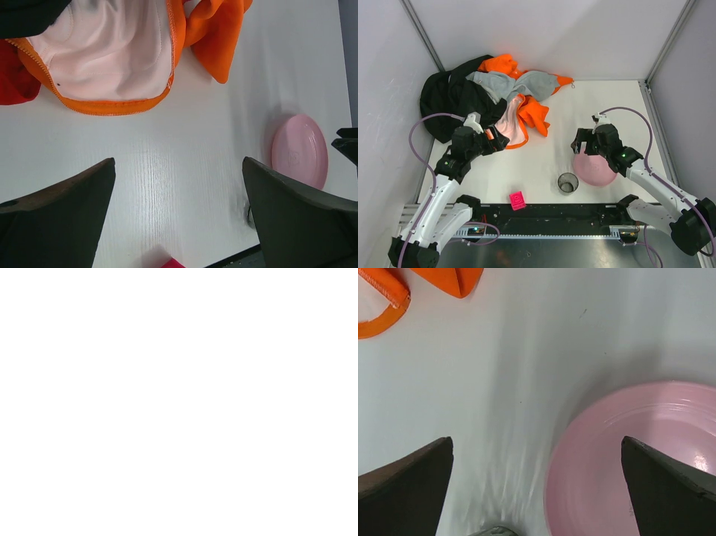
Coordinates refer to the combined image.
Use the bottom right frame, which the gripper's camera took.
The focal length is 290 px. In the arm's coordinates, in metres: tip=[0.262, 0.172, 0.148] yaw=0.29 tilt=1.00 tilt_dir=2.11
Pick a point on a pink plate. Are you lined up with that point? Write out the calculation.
Pink plate: at (600, 480)
Where the gripper would land, going straight down: (585, 438)
Offset right in the image ≈ 0.012 m
Offset up in the image ≈ -0.038 m
Image right, in the arm's axes = (cos(yaw), sin(yaw)) = (cos(0.29), sin(0.29)) = (0.958, 0.286)
Image up, in the arm's axes = (-sin(yaw), cos(yaw)) = (-0.286, 0.958)
Move = offset right × image right + offset up × image up = 0.012 × (0.958, 0.286) + (-0.038) × (-0.286, 0.958) = (0.022, -0.033) m
Goal = tip + move = (0.262, 0.172) + (0.022, -0.033) = (0.284, 0.139) m
Length of the move = √(0.022² + (-0.033)²) = 0.040 m
Lined up (within 0.02 m)? 0.040 ≥ 0.02, so no
